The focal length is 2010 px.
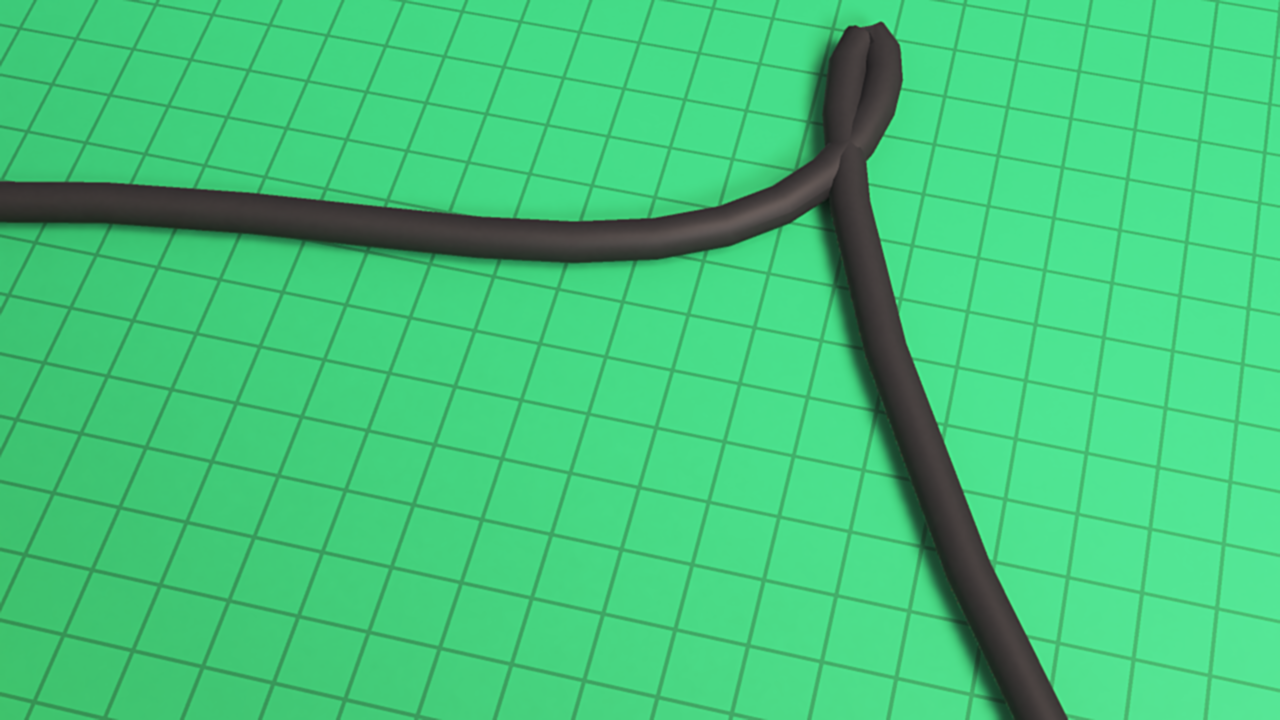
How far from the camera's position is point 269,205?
285 millimetres

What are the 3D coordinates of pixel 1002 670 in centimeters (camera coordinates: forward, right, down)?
(24.5, 4.4, 3.8)

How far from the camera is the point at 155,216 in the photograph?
0.938 feet

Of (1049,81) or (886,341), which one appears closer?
(886,341)

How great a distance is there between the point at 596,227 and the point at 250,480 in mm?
59

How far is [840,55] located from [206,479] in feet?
0.36

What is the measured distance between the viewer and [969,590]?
25.1 cm

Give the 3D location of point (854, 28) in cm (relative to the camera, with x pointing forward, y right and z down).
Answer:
(30.1, 3.2, -5.0)

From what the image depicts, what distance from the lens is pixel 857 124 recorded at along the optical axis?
29.1 centimetres

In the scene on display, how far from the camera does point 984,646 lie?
9.76 inches

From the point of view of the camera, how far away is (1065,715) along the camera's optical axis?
0.24m

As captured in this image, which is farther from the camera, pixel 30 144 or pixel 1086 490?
pixel 30 144

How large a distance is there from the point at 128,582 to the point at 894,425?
102 millimetres

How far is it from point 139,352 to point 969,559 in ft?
0.38

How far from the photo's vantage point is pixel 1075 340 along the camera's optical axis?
277 millimetres

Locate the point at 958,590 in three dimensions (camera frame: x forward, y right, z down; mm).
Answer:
(252, 40, 29)

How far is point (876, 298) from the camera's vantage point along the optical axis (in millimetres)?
274

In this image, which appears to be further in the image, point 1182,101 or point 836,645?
point 1182,101

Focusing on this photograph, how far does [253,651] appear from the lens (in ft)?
0.83

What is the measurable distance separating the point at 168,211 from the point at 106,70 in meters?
0.03
